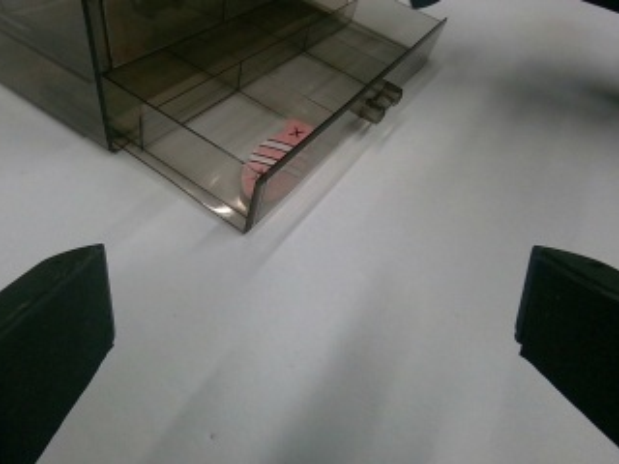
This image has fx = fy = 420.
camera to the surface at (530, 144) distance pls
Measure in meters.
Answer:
About 0.275 meters from the camera.
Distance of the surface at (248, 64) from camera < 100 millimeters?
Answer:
No.
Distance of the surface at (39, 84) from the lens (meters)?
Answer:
It's roughly 0.187 meters from the lens.
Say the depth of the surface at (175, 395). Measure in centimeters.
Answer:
Roughly 13.0 centimeters.
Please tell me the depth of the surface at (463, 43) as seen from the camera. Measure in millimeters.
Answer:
About 355 millimeters.
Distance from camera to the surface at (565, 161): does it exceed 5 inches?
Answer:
Yes.
